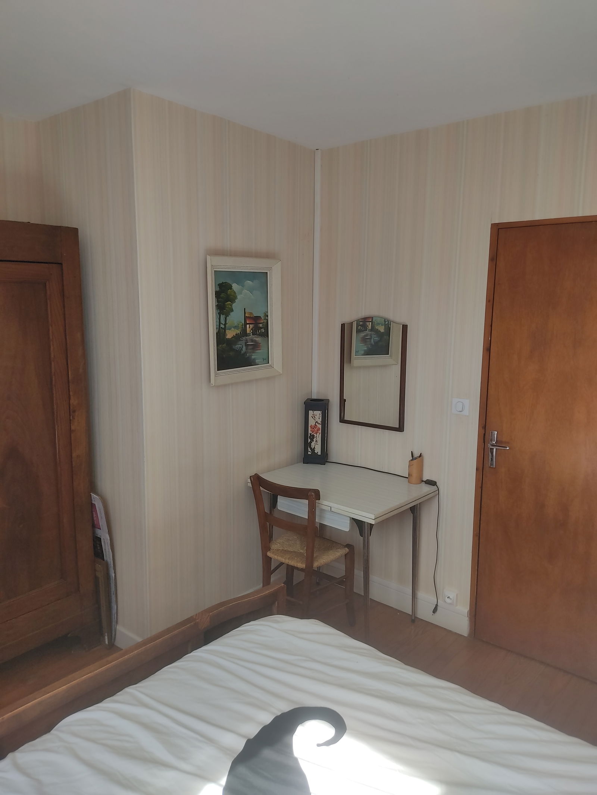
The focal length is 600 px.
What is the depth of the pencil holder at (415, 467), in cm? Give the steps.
Edge pixels: (419, 454), (418, 484)
Physical size ≈ 15.6 cm
Size in the image = √((419 − 418)² + (484 − 454)²) = 30 px
Distance = focal length × physical size / size in the image = 600 × 15.6 / 30 = 312.0 cm
